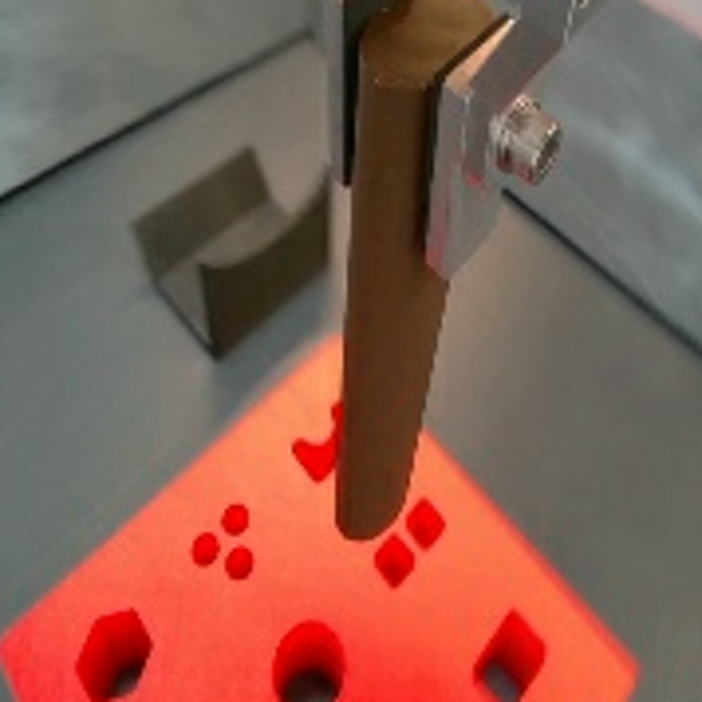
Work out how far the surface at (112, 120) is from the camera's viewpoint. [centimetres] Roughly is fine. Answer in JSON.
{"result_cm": 59}
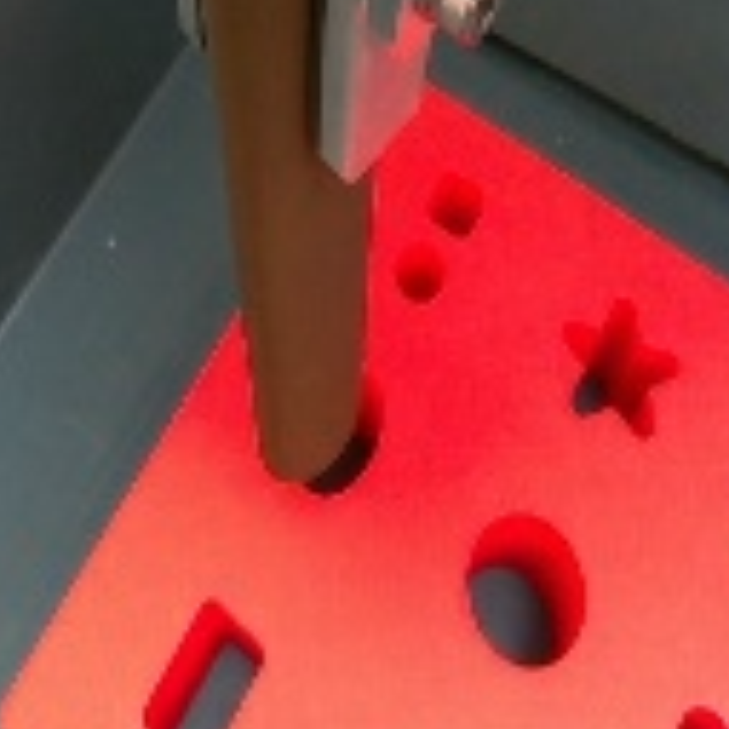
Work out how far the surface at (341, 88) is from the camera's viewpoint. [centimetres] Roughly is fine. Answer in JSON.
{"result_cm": 13}
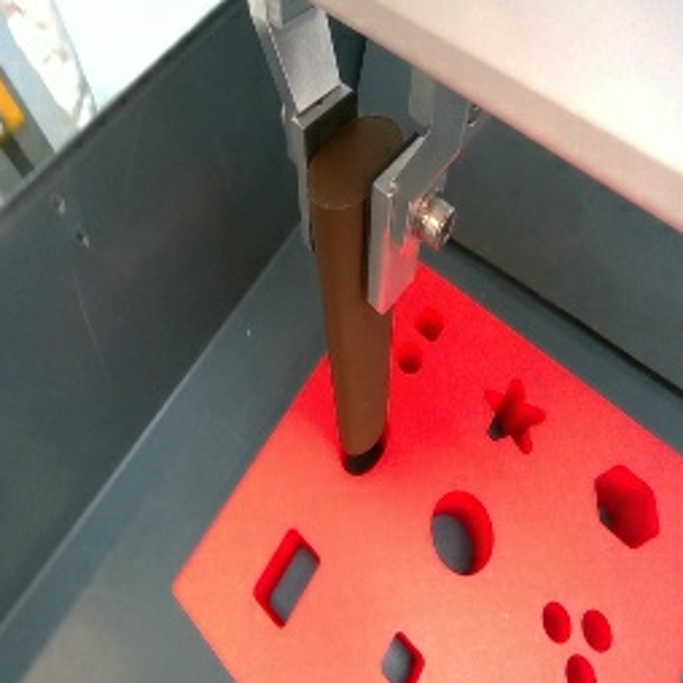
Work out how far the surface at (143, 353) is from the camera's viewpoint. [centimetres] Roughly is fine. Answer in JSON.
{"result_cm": 31}
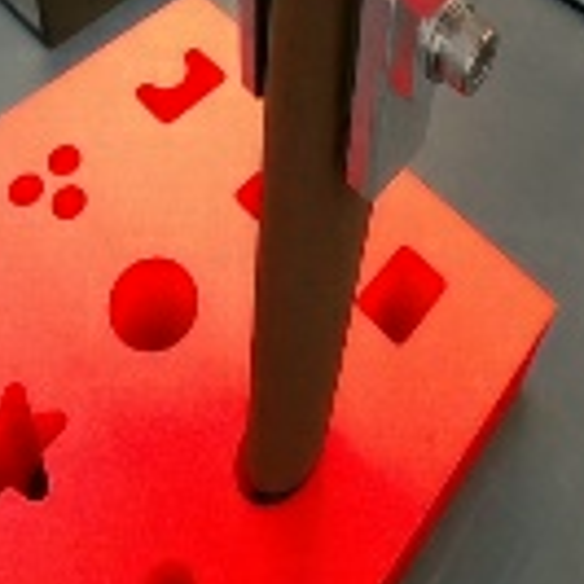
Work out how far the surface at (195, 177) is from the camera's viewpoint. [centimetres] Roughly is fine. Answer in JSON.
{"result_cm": 31}
